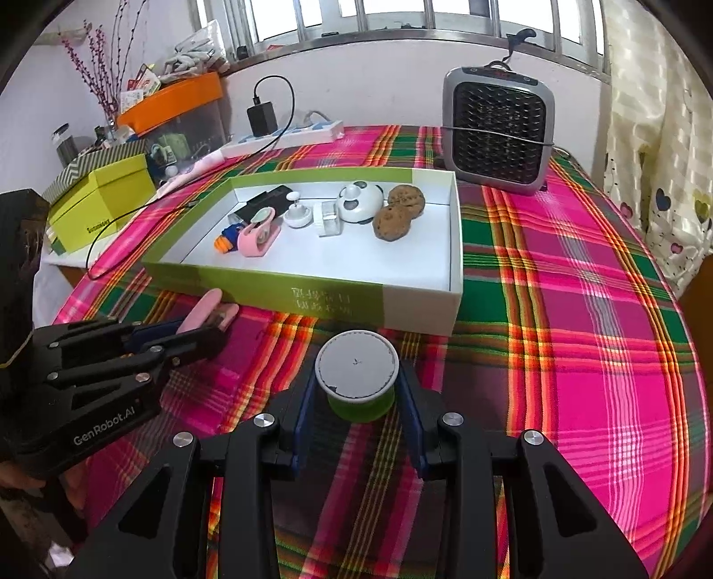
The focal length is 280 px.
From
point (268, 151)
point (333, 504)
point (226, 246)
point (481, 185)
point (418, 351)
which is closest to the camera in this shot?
point (333, 504)

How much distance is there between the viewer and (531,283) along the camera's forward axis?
161 mm

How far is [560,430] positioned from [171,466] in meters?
0.161

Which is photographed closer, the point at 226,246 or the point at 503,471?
the point at 503,471

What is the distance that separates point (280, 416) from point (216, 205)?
256 millimetres

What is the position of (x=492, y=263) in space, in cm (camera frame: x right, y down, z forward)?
(9.8, -2.5, 17.8)

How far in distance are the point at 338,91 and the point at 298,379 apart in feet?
2.012

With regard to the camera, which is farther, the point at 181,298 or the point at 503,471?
the point at 181,298

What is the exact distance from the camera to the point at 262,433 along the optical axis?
7.1cm

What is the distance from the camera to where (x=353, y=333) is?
0.116 m

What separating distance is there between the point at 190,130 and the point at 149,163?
14.8cm

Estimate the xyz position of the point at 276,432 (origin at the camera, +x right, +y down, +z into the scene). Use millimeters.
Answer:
(-24, 41, 75)

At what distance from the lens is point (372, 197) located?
8.69 inches

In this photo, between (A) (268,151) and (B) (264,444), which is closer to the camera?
(B) (264,444)

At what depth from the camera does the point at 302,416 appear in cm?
8.2

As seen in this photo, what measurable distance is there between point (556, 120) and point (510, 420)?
2.045 ft

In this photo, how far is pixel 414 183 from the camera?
0.225 meters

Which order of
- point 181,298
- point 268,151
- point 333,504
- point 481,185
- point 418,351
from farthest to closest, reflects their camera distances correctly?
point 268,151
point 481,185
point 181,298
point 418,351
point 333,504

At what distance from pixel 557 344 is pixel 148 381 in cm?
21.0

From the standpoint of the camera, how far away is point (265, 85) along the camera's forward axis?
483 millimetres

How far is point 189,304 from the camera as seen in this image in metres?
0.187

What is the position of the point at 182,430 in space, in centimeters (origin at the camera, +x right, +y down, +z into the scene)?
(-9.9, 7.5, 12.1)

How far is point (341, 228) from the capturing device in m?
0.222
